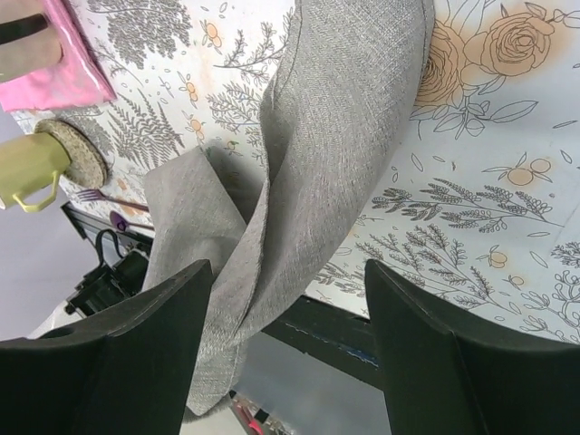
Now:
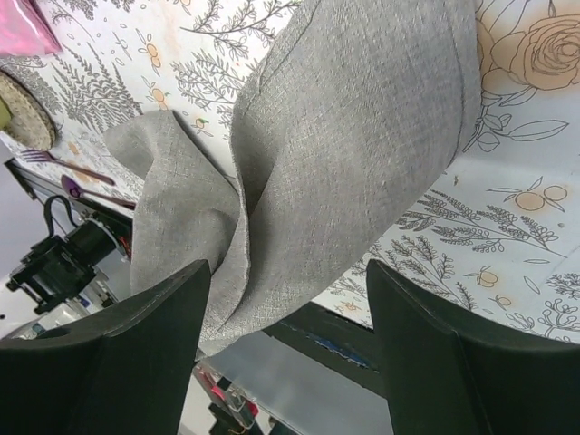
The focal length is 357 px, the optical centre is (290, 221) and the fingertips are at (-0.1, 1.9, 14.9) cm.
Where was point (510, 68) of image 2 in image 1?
[481, 62]
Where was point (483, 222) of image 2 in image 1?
[484, 202]
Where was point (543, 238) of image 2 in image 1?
[539, 211]
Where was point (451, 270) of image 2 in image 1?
[464, 255]
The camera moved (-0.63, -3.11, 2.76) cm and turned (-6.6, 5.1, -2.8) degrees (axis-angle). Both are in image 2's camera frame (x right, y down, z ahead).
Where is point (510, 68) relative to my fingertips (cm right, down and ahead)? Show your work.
In image 1: (481, 62)
Lens distortion: small
Corrected for the turn = (481, 62) rotated by (6.6, -5.1, 2.8) degrees = (460, 28)
Parallax in x = 460 - 510 = -50 px
Pixels from centre = 460 - 290 = 170 px
Depth = (focal length × move right - pixels from centre × move ahead) / parallax = (357 × (-0.63) - 170 × 2.76) / (-50) = (-224.91 - 469.2) / (-50) = -694.11 / (-50) = 13.9 cm
Right of the camera = (x - centre x) × depth / focal length = (510 - 290) × 13.9 / 357 = 8.6 cm
Down from the camera = (y - centre y) × depth / focal length = (68 - 221) × 13.9 / 357 = -6.0 cm
Offset = (right, down, depth) - fingertips = (8.6, -6.0, 13.9) - (-0.1, 1.9, 14.9) = (8.7, -7.9, -1.0) cm
Is that point where the fingertips would close? no
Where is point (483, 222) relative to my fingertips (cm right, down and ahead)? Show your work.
In image 1: (484, 202)
Lens distortion: small
Corrected for the turn = (484, 202) rotated by (6.6, -5.1, 2.8) degrees = (448, 171)
Parallax in y = 171 - 222 = -51 px
Pixels from centre = 171 - 221 = -50 px
Depth = (focal length × move down - pixels from centre × move ahead) / parallax = (357 × (-3.11) - (-50) × 2.76) / (-51) = (-1110.27 - (-138)) / (-51) = -972.27 / (-51) = 19.1 cm
Right of the camera = (x - centre x) × depth / focal length = (483 - 290) × 19.1 / 357 = 10.3 cm
Down from the camera = (y - centre y) × depth / focal length = (222 - 221) × 19.1 / 357 = 0.1 cm
Offset = (right, down, depth) - fingertips = (10.3, 0.1, 19.1) - (-0.1, 1.9, 14.9) = (10.4, -1.8, 4.2) cm
Is that point where the fingertips would close? no
